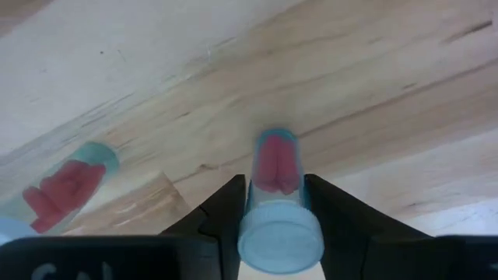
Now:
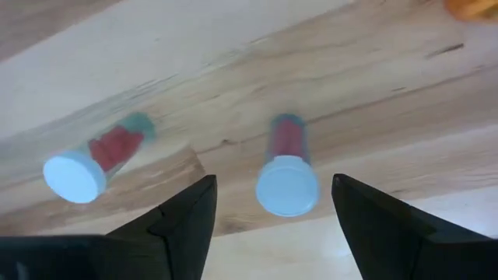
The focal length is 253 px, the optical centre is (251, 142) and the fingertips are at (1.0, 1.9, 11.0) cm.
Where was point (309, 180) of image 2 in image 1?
[307, 232]
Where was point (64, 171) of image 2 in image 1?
out of view
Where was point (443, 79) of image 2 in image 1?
[467, 68]
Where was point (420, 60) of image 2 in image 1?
[438, 46]
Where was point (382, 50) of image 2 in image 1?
[388, 39]
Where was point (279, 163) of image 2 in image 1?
[267, 214]
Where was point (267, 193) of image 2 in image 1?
[253, 251]
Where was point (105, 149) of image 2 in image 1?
[48, 199]
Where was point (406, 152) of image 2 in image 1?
[422, 160]
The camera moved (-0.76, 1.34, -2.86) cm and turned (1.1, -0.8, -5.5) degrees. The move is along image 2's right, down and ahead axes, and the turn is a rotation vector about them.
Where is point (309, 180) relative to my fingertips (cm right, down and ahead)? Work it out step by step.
In image 1: (307, 232)
Lens distortion: small
With the camera's turn undone = (307, 232) rotated by (-1.1, 0.8, 5.5) degrees = (302, 243)
Parallax in y = 243 - 180 = 63 px
Pixels from centre = 243 - 142 = 101 px
Depth = (focal length * move down - pixels from centre * move ahead) / parallax = (253 * 1.34 - 101 * (-2.86)) / 63 = (339.02 - (-288.86)) / 63 = 627.88 / 63 = 10.0 cm
Right of the camera = (x - centre x) * depth / focal length = (309 - 251) * 10.0 / 253 = 2.3 cm
Down from the camera = (y - centre y) * depth / focal length = (180 - 142) * 10.0 / 253 = 1.5 cm
From the fingertips = (right, down, depth) - fingertips = (2.3, 1.5, 10.0) - (1.0, 1.9, 11.0) = (1.3, -0.4, -1.0) cm
Is that point where the fingertips would close? yes
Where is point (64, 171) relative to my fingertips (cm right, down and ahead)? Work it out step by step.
In image 1: out of view, so can't triangulate
Estimated depth ≈ 11.2 cm
Right of the camera = (x - centre x) * depth / focal length = (64 - 251) * 11.2 / 253 = -8.3 cm
Down from the camera = (y - centre y) * depth / focal length = (171 - 142) * 11.2 / 253 = 1.3 cm
From the fingertips = (right, down, depth) - fingertips = (-8.3, 1.3, 11.2) - (1.0, 1.9, 11.0) = (-9.3, -0.6, 0.2) cm
Is that point where the fingertips would close? no
